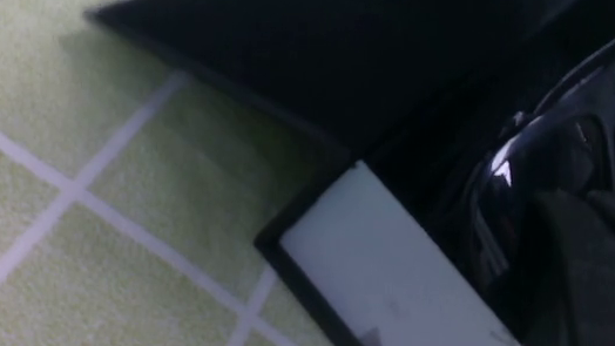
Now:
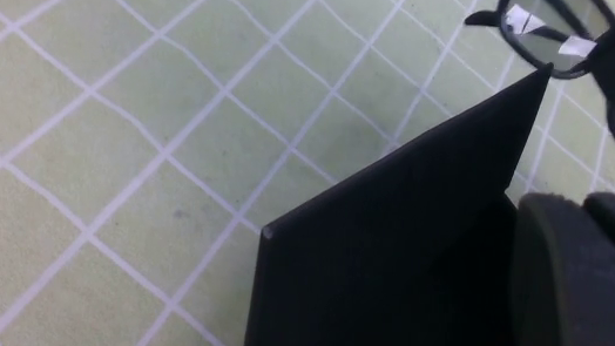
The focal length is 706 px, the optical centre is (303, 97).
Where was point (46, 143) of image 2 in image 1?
out of view
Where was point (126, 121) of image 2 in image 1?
out of view
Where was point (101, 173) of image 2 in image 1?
out of view
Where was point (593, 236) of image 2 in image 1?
on the gripper
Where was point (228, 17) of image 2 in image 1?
out of view
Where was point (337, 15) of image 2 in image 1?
out of view
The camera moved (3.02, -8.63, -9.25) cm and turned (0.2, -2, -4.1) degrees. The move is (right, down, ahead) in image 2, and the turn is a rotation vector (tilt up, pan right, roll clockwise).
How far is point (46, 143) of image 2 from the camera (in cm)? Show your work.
In image 1: out of view, so can't triangulate
Depth by eye ~ 26.5 cm
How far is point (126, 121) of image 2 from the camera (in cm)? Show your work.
In image 1: out of view, so can't triangulate
Depth by eye ~ 28.7 cm
